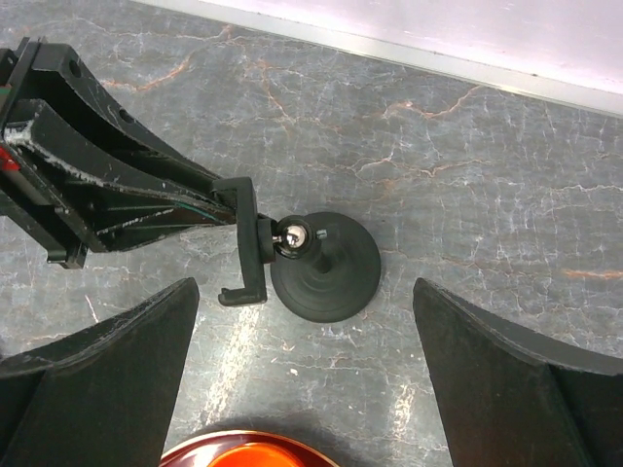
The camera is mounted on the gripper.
How far is the spot at [109, 256] from where the picture was taken, in cm?
Answer:
43.9 cm
Tell me the distance from the camera to the spot at [377, 393]. In cm, please.
Answer:
36.4 cm
Work out how far the spot at [377, 393] is from the spot at [109, 256]. In cm, please.
Answer:
33.1 cm
how far is the spot at [212, 381] from the spot at [50, 292] in real life
In cm, please.
Answer:
22.8 cm
Give me the direct distance from the spot at [421, 90] to the spot at [292, 196]. In cm, please.
Answer:
18.2 cm
More than 30 cm between the camera and the spot at [288, 57]?
Answer:
yes
